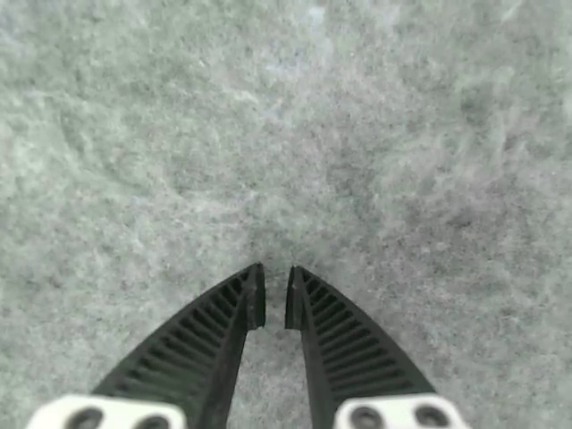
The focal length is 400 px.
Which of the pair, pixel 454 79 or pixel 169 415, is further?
pixel 454 79

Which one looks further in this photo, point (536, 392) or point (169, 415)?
point (536, 392)

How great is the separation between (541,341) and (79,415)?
0.14m

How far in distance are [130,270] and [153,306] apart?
0.01 metres

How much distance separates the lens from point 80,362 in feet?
0.41

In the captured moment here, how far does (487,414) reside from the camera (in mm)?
139

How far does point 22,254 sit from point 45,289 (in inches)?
0.48

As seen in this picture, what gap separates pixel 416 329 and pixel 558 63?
9.8 cm

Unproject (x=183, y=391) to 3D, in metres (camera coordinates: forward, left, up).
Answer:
(0.077, 0.019, -0.035)

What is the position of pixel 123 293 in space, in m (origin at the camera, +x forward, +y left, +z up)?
(0.124, 0.048, -0.026)

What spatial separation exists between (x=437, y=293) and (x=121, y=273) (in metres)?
0.10

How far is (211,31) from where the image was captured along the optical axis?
12.1cm

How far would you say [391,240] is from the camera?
0.430 feet

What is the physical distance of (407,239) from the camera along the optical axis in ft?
0.43

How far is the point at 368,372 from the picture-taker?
3.22 inches

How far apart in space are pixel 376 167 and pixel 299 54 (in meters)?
0.04

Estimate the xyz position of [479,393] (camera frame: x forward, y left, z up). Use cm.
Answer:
(13.9, -6.7, -6.3)

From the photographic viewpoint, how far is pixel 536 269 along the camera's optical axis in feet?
0.45

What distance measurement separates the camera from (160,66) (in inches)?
4.76

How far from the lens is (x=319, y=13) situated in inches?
4.89

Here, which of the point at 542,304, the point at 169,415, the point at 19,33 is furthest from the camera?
the point at 542,304

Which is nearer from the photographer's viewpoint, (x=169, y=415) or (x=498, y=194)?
(x=169, y=415)

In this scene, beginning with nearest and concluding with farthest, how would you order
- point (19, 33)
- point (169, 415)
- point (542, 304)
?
1. point (169, 415)
2. point (19, 33)
3. point (542, 304)
